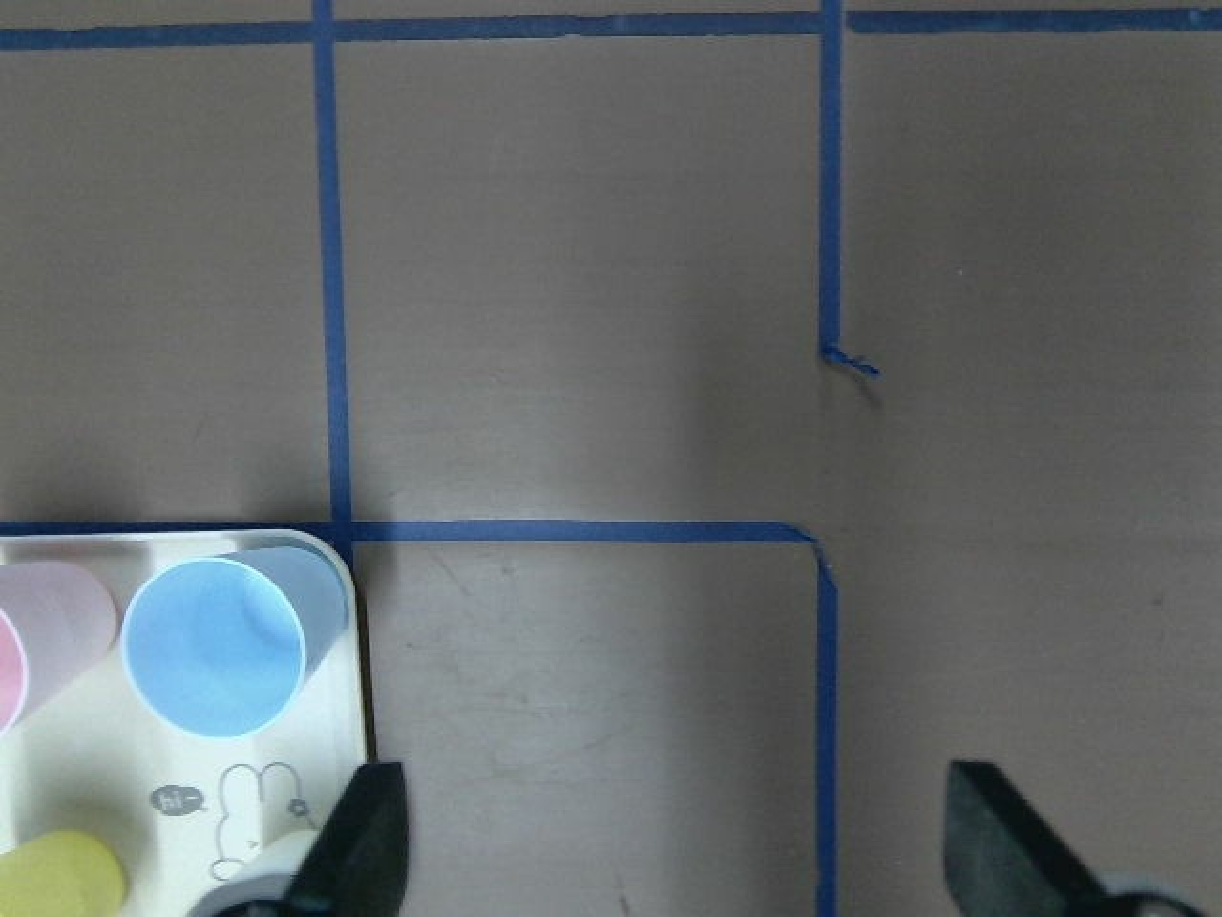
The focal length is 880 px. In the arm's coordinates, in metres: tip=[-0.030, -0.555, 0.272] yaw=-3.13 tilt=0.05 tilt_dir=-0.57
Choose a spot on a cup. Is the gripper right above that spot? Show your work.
Cup: pixel (226, 635)
Spot straight below the gripper: (665, 535)
Error right in the picture: about -0.202 m
Error up in the picture: about -0.039 m
Picture right, in the arm's axes = (cos(yaw), sin(yaw)) = (cos(-3.13), sin(-3.13)) = (-1.000, -0.012)
Picture up, in the arm's axes = (-sin(yaw), cos(yaw)) = (0.012, -1.000)
Move = error right * picture right + error up * picture up = -0.202 * (-1.000, -0.012) + (-0.039) * (0.012, -1.000) = (0.202, 0.041) m
Target = tip + move = (-0.030, -0.555) + (0.202, 0.041) = (0.172, -0.514) m
Length of the move = sqrt(0.202^2 + 0.041^2) = 0.206 m
Lined up (within 0.02 m)? 0.206 >= 0.02, so no
